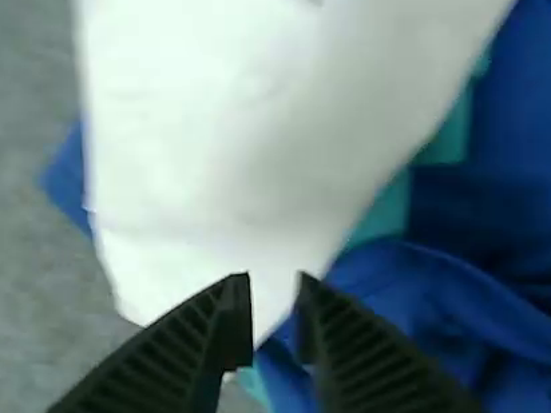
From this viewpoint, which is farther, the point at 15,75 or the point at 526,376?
the point at 15,75

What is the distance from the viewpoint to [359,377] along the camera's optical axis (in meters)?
0.10

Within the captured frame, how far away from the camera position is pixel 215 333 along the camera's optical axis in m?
0.11

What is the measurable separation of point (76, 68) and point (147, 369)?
29.5cm

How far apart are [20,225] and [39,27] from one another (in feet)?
0.40

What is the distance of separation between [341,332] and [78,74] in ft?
0.97

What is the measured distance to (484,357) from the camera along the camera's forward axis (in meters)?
0.22

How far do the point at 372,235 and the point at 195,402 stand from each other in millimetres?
135

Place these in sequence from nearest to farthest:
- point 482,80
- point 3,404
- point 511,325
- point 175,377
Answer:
1. point 175,377
2. point 511,325
3. point 482,80
4. point 3,404

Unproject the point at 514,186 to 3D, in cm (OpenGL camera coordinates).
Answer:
(9.1, 0.8, -22.8)

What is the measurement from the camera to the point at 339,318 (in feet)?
0.37

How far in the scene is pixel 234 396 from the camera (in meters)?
0.30

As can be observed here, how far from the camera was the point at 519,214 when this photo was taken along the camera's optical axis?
22.8cm

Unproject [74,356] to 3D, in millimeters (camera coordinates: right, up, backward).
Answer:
(-112, -83, -343)

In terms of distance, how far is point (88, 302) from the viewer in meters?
0.34

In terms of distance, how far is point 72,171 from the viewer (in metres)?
0.35

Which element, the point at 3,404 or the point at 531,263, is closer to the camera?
the point at 531,263

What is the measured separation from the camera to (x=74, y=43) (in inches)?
14.20

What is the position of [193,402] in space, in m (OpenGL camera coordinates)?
(-0.013, -0.031, -0.097)

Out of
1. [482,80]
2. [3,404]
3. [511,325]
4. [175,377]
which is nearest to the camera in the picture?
[175,377]

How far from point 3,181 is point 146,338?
0.30 m

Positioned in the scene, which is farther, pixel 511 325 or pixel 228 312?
pixel 511 325

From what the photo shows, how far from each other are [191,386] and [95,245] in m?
0.26
